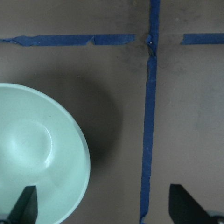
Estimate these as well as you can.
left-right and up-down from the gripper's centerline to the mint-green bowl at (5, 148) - Left 9.7 cm / up 1.3 cm
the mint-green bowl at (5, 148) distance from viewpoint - 22.9 cm
